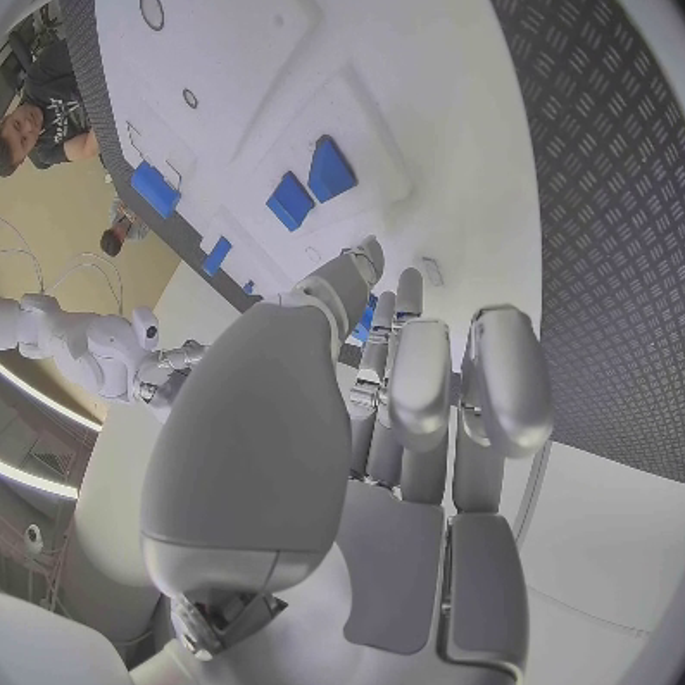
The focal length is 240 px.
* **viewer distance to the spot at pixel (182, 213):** 27.0 cm
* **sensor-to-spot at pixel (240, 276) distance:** 31.9 cm
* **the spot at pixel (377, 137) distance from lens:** 8.4 cm
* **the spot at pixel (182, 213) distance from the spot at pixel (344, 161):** 30.0 cm
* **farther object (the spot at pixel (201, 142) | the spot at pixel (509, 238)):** the spot at pixel (201, 142)
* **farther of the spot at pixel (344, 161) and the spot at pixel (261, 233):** the spot at pixel (261, 233)
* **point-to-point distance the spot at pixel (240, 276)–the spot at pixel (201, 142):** 19.8 cm
